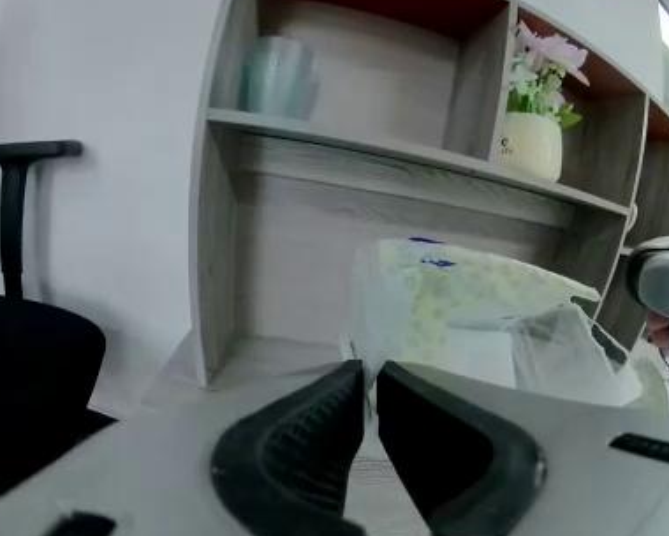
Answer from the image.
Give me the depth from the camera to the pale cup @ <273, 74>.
25.7 cm

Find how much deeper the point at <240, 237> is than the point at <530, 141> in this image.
15.6 cm

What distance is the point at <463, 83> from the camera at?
29.1 cm

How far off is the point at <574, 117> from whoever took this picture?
22.1 cm

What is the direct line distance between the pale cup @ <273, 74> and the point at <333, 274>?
29.4 cm

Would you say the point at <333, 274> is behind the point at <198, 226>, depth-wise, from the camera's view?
Yes

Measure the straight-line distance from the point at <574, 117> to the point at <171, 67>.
56.6 cm

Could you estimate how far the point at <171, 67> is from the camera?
30.1 cm

